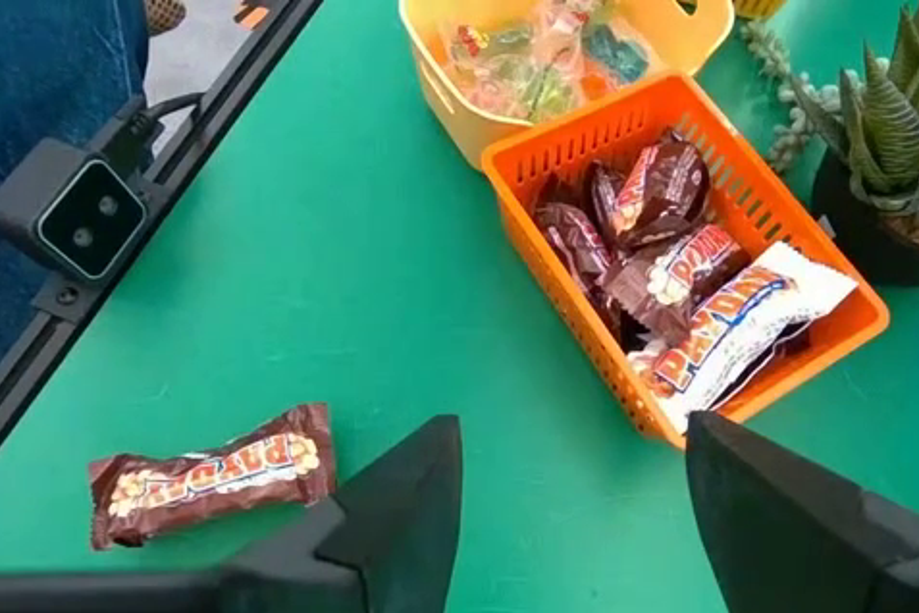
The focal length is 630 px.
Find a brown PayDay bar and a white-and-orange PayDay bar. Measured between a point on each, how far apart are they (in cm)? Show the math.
Brown PayDay bar: at (210, 473), depth ≈ 24.0 cm
White-and-orange PayDay bar: at (742, 317), depth ≈ 25.6 cm
Offset in the image plane ≈ 21.9 cm
Depth offset = 25.6 - 24.0 = 1.6 cm
Straight-line distance = √(offset in the image plane² + depth offset²) = √(21.9² + 1.6²) = 22.0 cm
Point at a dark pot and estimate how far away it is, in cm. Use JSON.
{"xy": [875, 236], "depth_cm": 28.4}
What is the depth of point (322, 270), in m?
0.307
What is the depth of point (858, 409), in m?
0.303
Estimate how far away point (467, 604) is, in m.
0.257
